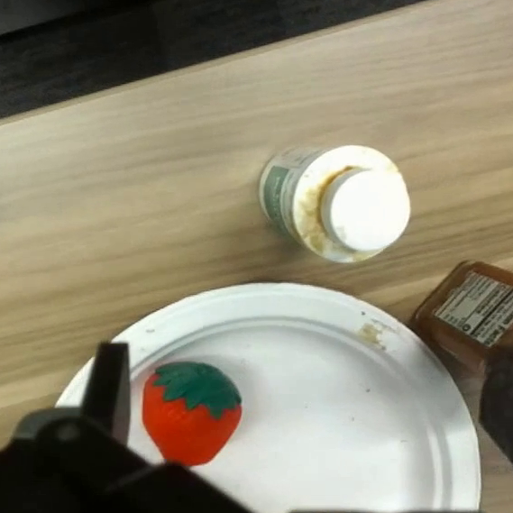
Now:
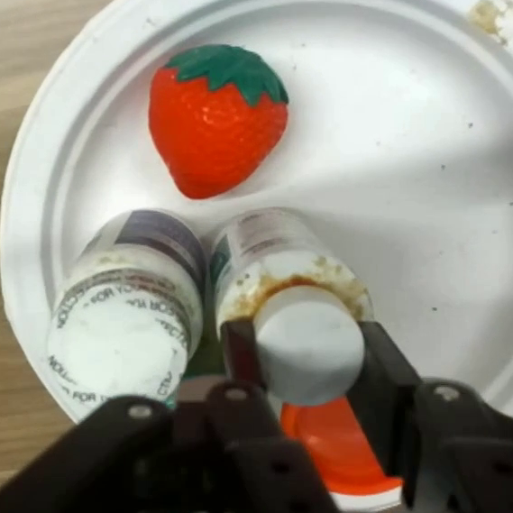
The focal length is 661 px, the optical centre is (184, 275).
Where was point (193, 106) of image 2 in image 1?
[177, 419]
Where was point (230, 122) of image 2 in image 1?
[208, 426]
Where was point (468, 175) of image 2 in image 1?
[370, 423]
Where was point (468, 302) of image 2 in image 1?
[382, 512]
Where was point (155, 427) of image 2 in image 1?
on the gripper
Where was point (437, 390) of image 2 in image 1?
on the gripper
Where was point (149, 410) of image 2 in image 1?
on the gripper
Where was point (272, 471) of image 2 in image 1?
on the gripper
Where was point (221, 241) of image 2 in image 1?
hidden
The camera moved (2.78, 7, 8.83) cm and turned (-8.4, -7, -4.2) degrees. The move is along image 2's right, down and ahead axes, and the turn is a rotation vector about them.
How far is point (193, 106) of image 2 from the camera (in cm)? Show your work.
Same point in image 1: (177, 419)
Lens distortion: small
Corrected for the turn = (177, 419) rotated by (8.4, 7, 4.2) degrees = (251, 322)
Parallax in y = 322 − 106 = 216 px
Pixels from centre = 322 − 275 = 47 px
Depth = (focal length × move down − pixels from centre × move ahead) ÷ parallax = (661 × 7 − 47 × 8.83) ÷ 216 = (4627 − 415.01) ÷ 216 = 4211.99 ÷ 216 = 19.5 cm
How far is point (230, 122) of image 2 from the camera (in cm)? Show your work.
Same point in image 1: (208, 426)
Lens distortion: small
Corrected for the turn = (208, 426) rotated by (8.4, 7, 4.2) degrees = (281, 332)
Parallax in y = 332 − 122 = 210 px
Pixels from centre = 332 − 275 = 57 px
Depth = (focal length × move down − pixels from centre × move ahead) ÷ parallax = (661 × 7 − 57 × 8.83) ÷ 210 = (4627 − 503.31) ÷ 210 = 4123.69 ÷ 210 = 19.6 cm
